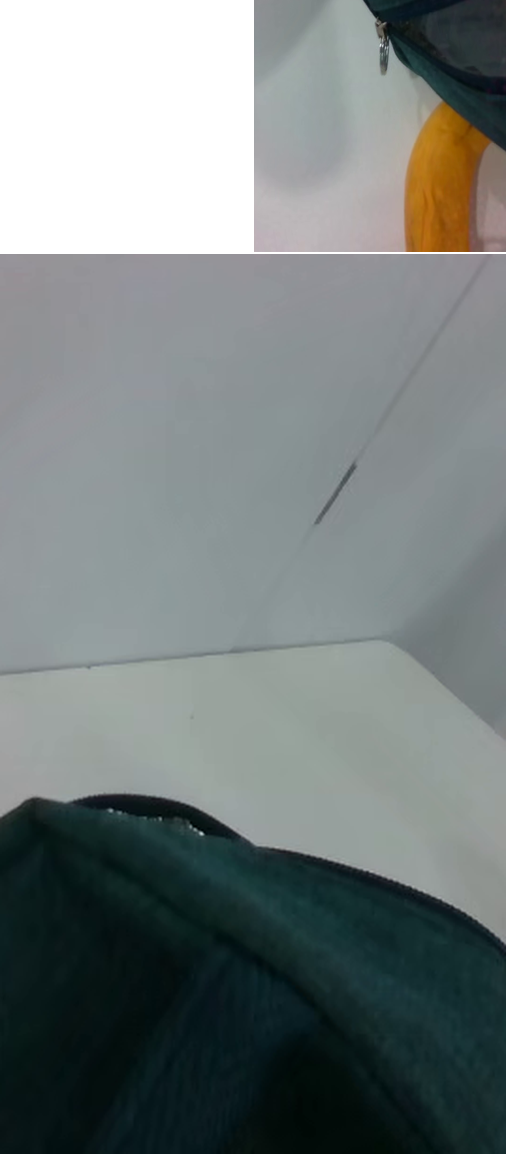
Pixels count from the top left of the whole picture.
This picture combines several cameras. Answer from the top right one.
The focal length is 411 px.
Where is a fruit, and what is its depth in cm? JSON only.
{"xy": [441, 191], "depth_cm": 23.5}
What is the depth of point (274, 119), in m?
0.280
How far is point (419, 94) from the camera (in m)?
0.272
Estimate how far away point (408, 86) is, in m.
0.274
